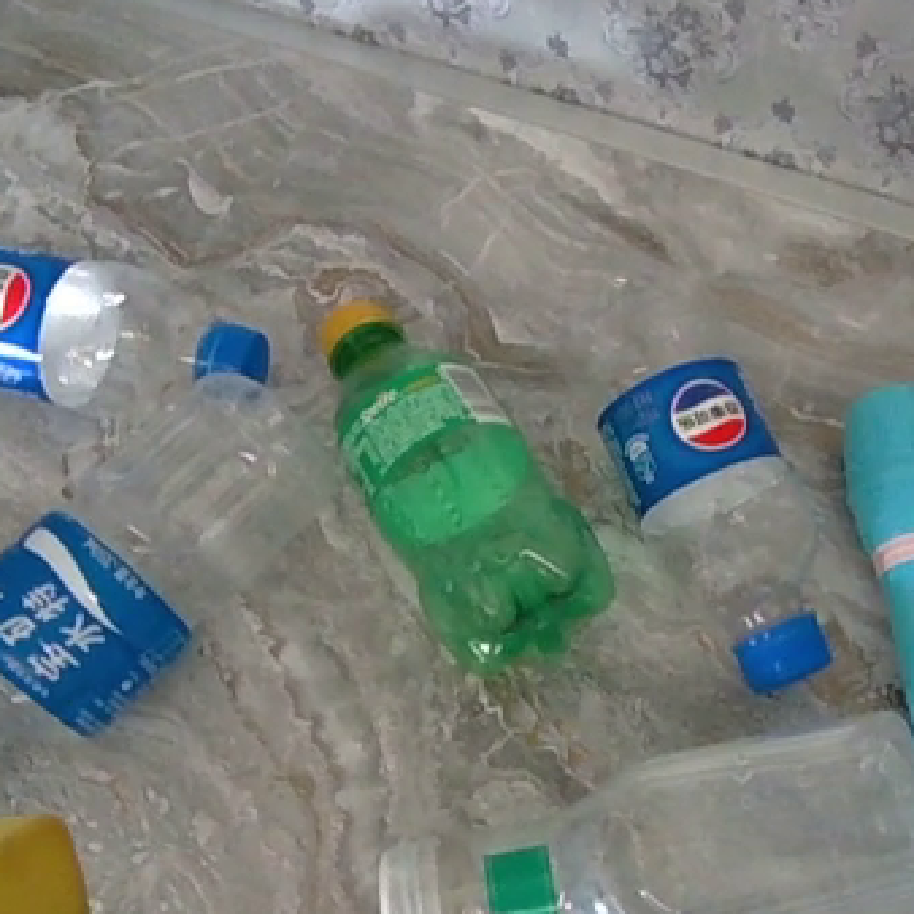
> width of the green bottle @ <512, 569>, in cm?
5.6 centimeters
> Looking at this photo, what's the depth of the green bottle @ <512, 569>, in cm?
The green bottle @ <512, 569> sits about 32.9 centimeters away.
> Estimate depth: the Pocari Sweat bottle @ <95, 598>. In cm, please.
Its depth is about 32.1 centimeters.
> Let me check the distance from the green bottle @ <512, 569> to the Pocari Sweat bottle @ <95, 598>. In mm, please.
My estimate is 127 millimeters.
